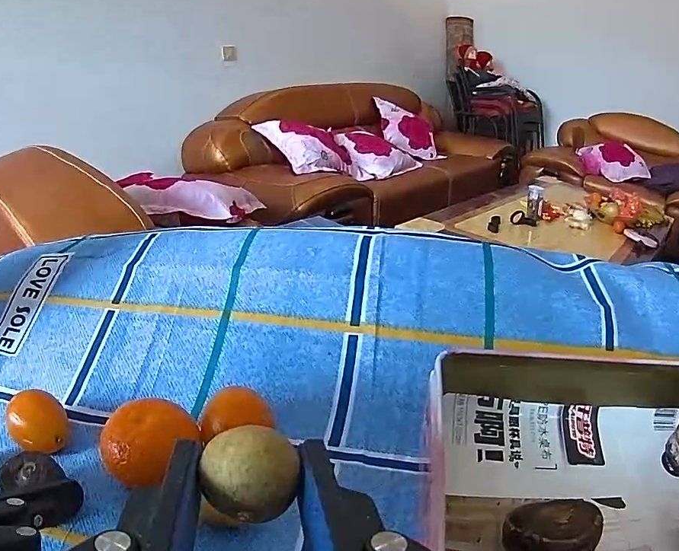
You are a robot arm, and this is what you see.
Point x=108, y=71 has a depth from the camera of 6.4 ft.
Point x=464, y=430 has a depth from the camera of 0.7 ft.
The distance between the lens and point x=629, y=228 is 5.1 ft.
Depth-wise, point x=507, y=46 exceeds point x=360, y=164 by 4.3 ft.
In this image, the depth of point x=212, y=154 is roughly 7.3 ft.
